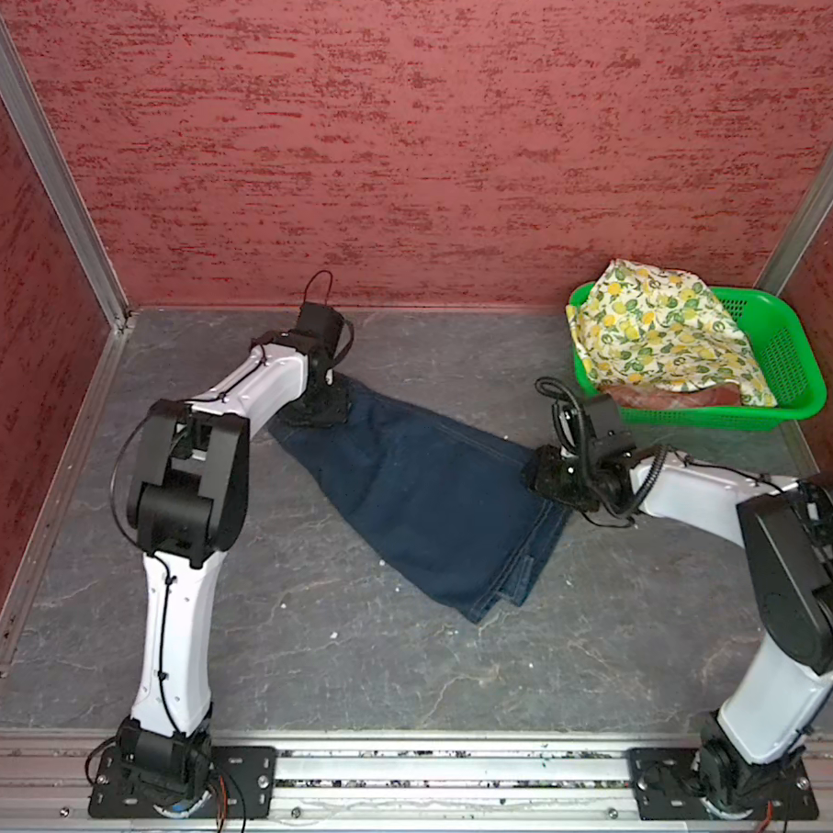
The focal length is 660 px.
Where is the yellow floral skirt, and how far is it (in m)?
(645, 328), 1.148 m
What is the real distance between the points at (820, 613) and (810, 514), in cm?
9.4
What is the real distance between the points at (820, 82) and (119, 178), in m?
1.056
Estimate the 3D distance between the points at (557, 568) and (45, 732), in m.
0.673
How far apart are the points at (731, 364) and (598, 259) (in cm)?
28.7
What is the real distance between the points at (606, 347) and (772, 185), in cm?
36.4
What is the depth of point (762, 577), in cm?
53.0
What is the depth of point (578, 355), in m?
1.039
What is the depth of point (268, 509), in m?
0.987
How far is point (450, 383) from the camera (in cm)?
114.8
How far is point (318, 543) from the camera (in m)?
0.942
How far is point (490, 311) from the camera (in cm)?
126.6
